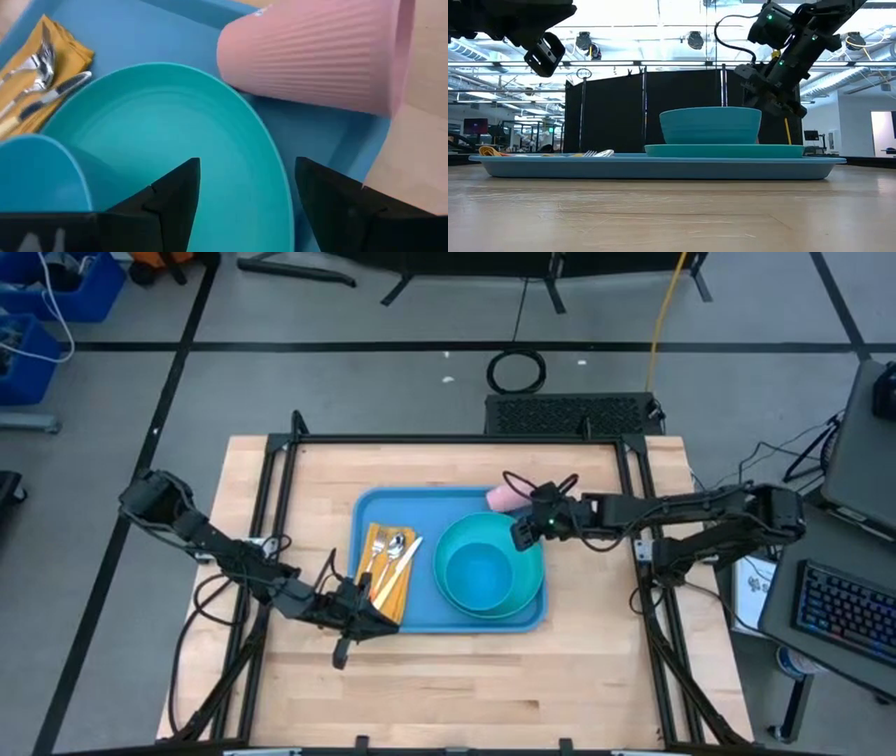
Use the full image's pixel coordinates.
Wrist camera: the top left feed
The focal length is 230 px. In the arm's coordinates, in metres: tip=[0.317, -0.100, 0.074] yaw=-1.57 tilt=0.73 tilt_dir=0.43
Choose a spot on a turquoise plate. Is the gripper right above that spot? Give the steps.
Turquoise plate: at (210, 126)
Spot straight below the gripper: (269, 176)
Offset right in the picture ≈ -0.051 m
Offset up in the picture ≈ 0.045 m
Picture right, in the arm's axes = (cos(yaw), sin(yaw)) = (cos(-1.57), sin(-1.57)) = (0.001, -1.000)
Picture up, in the arm's axes = (-sin(yaw), cos(yaw)) = (1.000, 0.001)
Move = offset right × picture right + offset up × picture up = -0.051 × (0.001, -1.000) + 0.045 × (1.000, 0.001) = (0.045, 0.051) m
Target = tip + move = (0.317, -0.100) + (0.045, 0.051) = (0.362, -0.049) m
Length of the move = √(0.045² + 0.051²) = 0.068 m
Lined up (within 0.02 m)? 0.068 ≥ 0.02, so no
